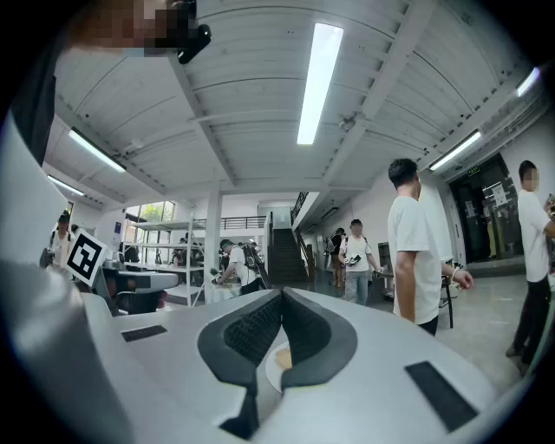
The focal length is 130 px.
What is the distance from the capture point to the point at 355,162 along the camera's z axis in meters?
2.473

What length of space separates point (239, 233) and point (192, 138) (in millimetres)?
5737

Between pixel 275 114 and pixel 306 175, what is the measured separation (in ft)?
5.453

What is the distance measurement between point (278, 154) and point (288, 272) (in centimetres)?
469.2

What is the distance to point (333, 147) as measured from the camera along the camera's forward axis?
211.2 cm

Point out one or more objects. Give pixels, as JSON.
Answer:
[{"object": "table", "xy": [269, 401]}]

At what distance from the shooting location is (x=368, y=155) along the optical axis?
2.225 metres

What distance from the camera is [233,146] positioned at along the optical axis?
201.1cm

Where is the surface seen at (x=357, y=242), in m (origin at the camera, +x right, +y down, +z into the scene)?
(1.315, 0.312, 2.047)

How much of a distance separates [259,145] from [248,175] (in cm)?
94.7

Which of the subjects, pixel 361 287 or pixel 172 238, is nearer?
pixel 361 287

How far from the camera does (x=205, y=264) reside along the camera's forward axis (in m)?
2.499

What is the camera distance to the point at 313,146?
209.2cm

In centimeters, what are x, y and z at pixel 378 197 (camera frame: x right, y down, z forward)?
(249.1, -68.7, 286.0)

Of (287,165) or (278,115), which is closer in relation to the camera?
(278,115)

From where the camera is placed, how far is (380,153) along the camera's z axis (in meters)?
2.129

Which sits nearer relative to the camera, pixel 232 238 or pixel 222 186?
pixel 222 186

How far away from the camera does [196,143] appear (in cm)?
179.3
